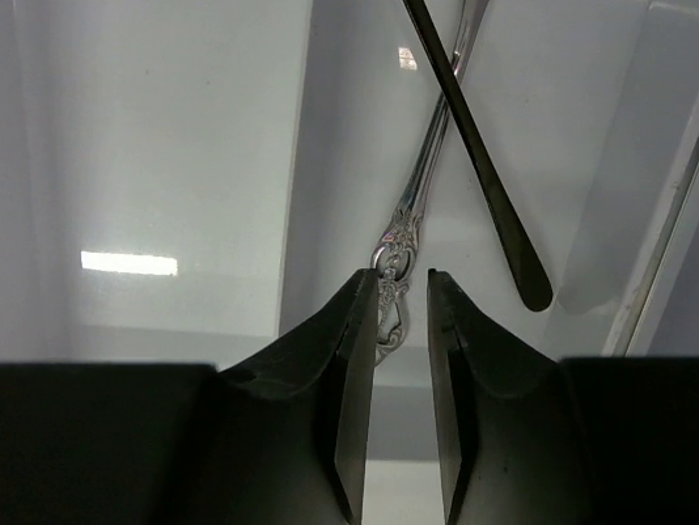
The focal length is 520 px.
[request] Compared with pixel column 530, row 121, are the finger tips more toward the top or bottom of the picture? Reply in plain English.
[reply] The finger tips are closer to the bottom edge than pixel column 530, row 121.
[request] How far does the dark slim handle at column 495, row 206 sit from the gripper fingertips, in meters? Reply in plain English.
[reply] 0.046 m away.
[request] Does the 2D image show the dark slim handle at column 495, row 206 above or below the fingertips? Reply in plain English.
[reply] In the 2D image, the dark slim handle at column 495, row 206 is above the fingertips.
